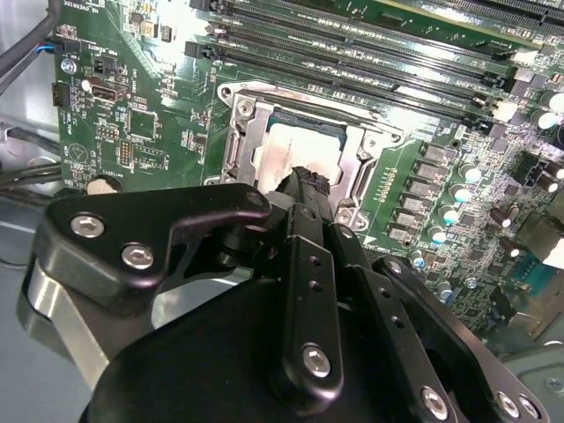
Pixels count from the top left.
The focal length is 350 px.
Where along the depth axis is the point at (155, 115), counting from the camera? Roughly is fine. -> 20 centimetres.
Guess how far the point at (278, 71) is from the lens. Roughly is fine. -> 18 centimetres.
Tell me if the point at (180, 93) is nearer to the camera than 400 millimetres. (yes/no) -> Yes.
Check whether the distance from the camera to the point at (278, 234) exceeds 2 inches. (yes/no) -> Yes.
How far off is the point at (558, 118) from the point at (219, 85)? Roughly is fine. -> 17 centimetres.
